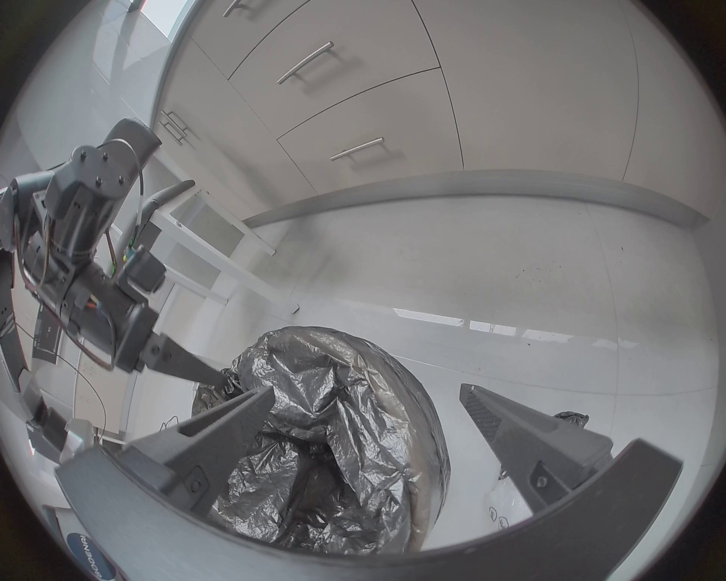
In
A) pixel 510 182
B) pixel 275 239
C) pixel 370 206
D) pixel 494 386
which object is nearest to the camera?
pixel 494 386

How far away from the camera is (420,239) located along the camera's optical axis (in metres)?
0.47

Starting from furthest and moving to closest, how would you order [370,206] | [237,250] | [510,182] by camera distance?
[237,250], [370,206], [510,182]

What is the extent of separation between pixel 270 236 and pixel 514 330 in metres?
1.01

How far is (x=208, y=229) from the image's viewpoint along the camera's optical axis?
92.6 cm

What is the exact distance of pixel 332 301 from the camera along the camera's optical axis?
50.6cm

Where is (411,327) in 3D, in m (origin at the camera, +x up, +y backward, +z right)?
(-0.070, -0.377, 0.093)

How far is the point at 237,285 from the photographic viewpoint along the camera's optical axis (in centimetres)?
82.1

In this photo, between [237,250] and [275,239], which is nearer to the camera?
[275,239]

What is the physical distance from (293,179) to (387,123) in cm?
37.1

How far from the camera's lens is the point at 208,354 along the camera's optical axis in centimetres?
68.9

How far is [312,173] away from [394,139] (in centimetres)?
27.8

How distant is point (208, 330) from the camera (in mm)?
773

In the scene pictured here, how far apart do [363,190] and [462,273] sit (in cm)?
41.8

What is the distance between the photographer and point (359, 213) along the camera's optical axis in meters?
0.65

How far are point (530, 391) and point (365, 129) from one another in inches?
23.77

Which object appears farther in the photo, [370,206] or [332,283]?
[370,206]

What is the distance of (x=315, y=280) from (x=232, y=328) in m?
0.42

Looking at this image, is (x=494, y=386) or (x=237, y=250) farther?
(x=237, y=250)

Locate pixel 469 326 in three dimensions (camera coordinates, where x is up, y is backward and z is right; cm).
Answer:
(-6.2, -32.7, 19.1)

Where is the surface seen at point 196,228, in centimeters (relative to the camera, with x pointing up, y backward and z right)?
(36.0, -86.8, -94.3)

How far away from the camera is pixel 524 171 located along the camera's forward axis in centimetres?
32.6

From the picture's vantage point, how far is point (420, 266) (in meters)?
0.44
